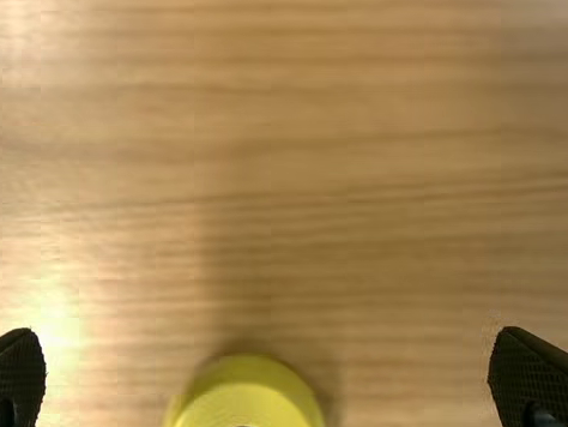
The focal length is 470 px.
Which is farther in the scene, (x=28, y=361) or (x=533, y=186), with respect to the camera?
(x=533, y=186)

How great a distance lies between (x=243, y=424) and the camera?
13.6 cm

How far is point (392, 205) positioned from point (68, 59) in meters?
0.117

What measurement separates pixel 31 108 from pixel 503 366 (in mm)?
152

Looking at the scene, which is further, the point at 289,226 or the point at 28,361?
the point at 289,226

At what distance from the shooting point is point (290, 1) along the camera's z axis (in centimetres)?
15.0

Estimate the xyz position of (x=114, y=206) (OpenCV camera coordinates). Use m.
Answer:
(-0.056, -0.002, 0.151)

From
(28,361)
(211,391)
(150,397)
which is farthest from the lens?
(150,397)

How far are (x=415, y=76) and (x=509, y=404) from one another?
0.102 meters

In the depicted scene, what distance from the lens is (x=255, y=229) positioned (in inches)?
6.03

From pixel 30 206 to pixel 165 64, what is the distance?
0.065 meters

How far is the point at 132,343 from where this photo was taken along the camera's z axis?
0.154 meters

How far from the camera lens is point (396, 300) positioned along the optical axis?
15.6 centimetres

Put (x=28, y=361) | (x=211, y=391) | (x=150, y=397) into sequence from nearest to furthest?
(x=28, y=361) → (x=211, y=391) → (x=150, y=397)

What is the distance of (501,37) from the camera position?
0.153 metres

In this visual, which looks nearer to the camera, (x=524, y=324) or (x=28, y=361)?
(x=28, y=361)

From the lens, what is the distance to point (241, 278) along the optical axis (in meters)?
0.154

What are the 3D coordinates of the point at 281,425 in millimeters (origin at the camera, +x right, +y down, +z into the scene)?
(-1, 60, 136)

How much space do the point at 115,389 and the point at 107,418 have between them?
1.0 cm

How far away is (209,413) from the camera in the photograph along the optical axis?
0.443 feet

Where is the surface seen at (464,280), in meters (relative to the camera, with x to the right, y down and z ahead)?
(0.059, 0.022, 0.157)

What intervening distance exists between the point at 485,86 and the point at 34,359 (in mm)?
150

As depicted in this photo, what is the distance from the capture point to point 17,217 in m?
0.150
